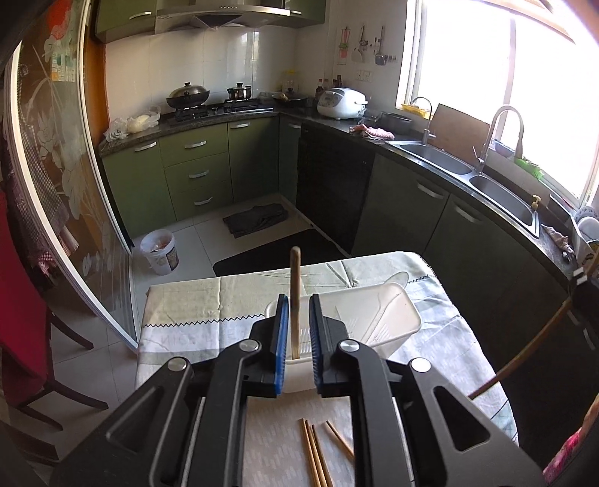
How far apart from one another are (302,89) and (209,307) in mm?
2064

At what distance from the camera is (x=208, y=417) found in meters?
0.045

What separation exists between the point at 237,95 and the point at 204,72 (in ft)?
1.334

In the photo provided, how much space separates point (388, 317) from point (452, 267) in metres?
0.793

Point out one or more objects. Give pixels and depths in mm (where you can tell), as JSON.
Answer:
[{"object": "single wooden chopstick", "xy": [294, 299], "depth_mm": 127}, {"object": "long wooden stick", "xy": [524, 356]}, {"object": "table", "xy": [187, 304], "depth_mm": 367}, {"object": "white plastic utensil holder", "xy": [389, 319], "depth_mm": 216}]

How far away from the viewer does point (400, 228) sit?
98.6cm

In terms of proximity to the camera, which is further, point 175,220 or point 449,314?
point 175,220

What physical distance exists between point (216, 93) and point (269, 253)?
1.402 m

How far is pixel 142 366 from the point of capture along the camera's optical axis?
26.5cm

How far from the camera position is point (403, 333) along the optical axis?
7.22 inches

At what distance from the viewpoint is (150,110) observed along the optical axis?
4.292ft

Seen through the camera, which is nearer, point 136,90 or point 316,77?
point 136,90

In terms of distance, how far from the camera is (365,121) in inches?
49.79

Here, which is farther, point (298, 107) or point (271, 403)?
point (298, 107)

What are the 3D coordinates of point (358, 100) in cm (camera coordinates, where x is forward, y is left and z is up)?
(123.6, -39.2, 93.3)

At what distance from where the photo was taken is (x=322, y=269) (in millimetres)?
451

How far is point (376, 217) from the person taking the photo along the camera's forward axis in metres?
1.103

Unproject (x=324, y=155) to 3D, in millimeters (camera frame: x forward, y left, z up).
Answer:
(1253, -154, 518)
